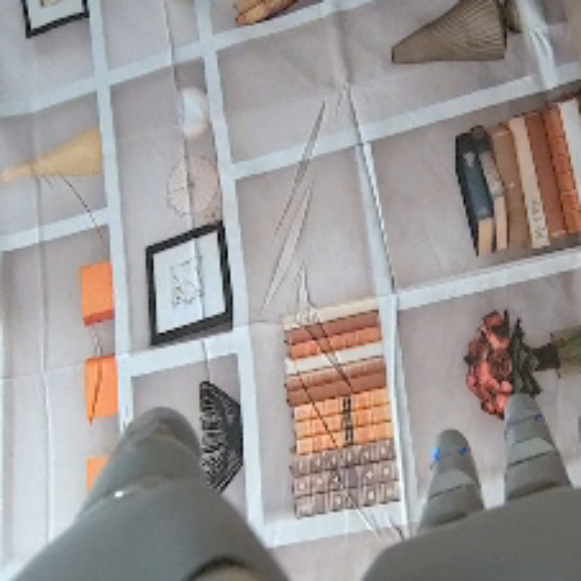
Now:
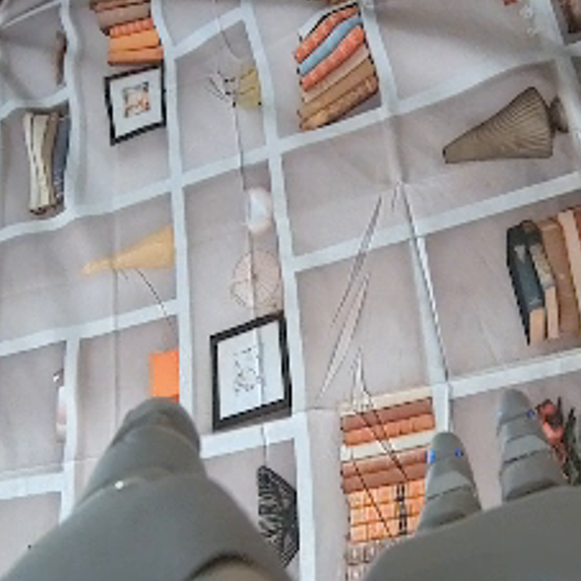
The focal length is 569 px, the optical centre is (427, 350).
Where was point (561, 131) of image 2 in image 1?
[514, 32]
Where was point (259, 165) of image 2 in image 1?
[193, 63]
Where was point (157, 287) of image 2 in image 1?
[84, 196]
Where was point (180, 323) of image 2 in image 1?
[111, 234]
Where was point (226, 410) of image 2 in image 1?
[164, 325]
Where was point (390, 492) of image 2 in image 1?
[336, 405]
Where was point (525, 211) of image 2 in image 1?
[476, 116]
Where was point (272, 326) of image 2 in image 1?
[211, 237]
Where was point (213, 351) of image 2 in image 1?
[149, 264]
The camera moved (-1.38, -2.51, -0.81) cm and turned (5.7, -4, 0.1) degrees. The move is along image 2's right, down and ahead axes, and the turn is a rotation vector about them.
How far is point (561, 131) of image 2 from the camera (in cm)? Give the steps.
Same point in image 1: (514, 32)
Lens distortion: small, but non-square pixels can throw off triangulation
Depth by eye ≈ 61.0 cm
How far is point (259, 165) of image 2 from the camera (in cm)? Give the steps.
Same point in image 1: (193, 63)
Lens distortion: small, but non-square pixels can throw off triangulation
Depth by eye ≈ 71.2 cm
